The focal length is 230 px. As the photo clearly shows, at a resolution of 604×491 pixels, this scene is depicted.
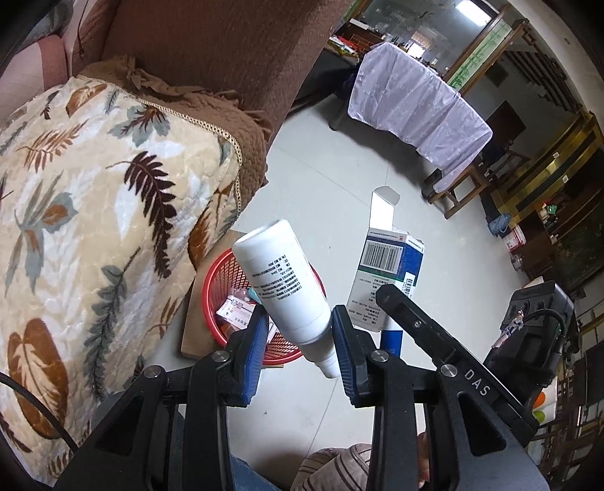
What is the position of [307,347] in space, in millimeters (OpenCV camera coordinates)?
(4, 49, 113)

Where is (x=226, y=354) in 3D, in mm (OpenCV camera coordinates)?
(-28, 39, 78)

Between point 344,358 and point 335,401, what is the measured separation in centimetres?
66.7

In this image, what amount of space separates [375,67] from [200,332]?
1562mm

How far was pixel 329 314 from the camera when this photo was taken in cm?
11.3

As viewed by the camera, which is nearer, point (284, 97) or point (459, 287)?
point (284, 97)

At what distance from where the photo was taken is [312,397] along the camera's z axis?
58.3 cm

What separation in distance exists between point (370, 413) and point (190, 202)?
79.3 cm

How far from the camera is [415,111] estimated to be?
1145 millimetres

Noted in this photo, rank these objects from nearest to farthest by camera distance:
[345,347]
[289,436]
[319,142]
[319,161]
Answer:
[345,347] < [289,436] < [319,161] < [319,142]

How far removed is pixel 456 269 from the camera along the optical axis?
1288mm

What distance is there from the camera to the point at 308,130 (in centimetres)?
131.4

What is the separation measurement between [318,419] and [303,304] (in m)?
0.650

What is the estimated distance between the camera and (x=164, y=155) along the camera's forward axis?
0.274m

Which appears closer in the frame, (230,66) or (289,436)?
(230,66)

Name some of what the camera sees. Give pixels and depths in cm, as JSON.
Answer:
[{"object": "white bottle", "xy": [285, 283], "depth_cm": 9.9}]

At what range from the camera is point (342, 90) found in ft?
5.971

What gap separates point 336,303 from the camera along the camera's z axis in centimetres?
78.6
